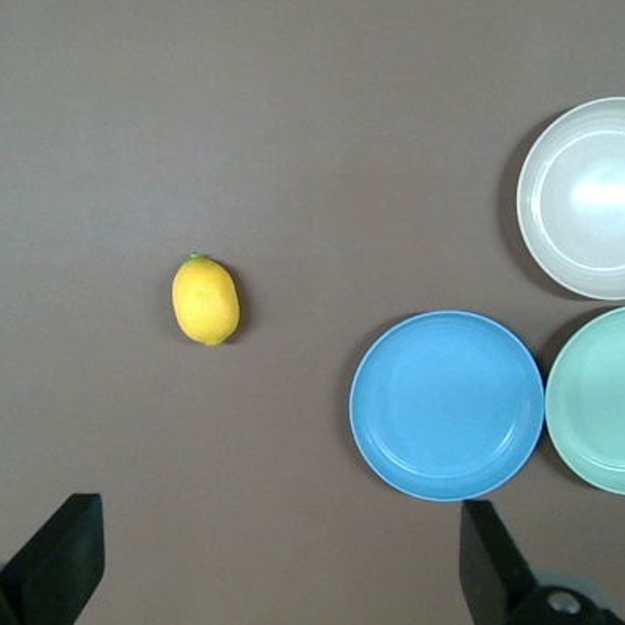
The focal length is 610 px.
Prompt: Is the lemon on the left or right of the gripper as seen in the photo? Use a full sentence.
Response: The lateral correction needed for the lemon is to the left.

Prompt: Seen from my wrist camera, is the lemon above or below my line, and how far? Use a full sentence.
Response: In the tool frame, the up-or-down offset from the tool line to the lemon is 2.2 centimetres up.

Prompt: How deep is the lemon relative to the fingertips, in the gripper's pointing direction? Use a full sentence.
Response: Depth-wise, along the approach, the lemon lies in front of the fingers by 40.4 centimetres.

